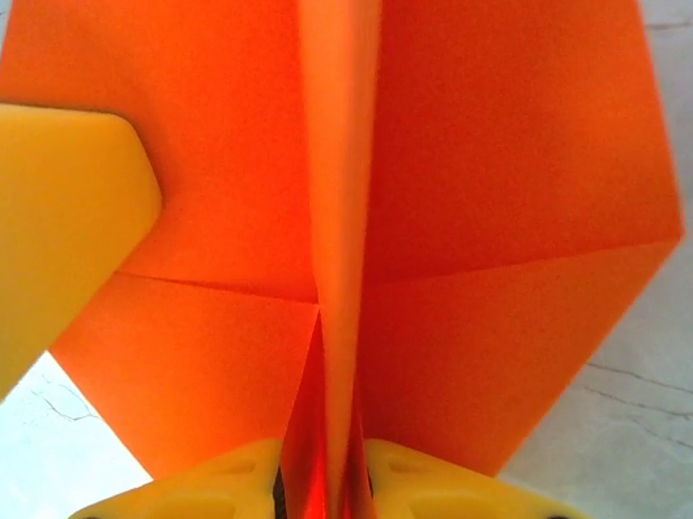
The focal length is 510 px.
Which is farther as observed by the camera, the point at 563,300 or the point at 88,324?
the point at 88,324

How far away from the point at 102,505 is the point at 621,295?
78 mm

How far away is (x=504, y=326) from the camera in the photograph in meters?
0.084

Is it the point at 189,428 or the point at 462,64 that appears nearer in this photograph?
the point at 462,64

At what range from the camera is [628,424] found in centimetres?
8.1

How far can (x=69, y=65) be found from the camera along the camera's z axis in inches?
4.19

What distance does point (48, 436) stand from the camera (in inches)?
6.25

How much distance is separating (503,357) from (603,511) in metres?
0.030

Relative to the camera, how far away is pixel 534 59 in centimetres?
7.4

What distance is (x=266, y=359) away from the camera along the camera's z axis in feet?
0.342

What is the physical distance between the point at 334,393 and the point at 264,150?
4.6 cm

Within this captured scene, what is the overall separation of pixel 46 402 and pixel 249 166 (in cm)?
11.6

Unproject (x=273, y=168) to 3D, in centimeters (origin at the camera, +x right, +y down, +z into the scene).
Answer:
(-1.4, -1.7, 9.5)

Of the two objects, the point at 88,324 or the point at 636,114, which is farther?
the point at 88,324

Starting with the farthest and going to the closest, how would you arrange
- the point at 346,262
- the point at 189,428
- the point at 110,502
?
the point at 189,428 > the point at 346,262 > the point at 110,502

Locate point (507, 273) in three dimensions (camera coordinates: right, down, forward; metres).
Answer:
(0.025, 0.002, 0.082)

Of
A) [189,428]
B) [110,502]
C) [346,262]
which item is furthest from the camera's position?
[189,428]

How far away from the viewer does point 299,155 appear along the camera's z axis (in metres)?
0.093

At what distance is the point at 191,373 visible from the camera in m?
0.111

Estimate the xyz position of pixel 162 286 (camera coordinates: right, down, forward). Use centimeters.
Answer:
(-4.0, 0.6, 10.8)

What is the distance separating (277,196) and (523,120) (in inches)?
1.73

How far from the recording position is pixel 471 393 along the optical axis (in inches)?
3.48
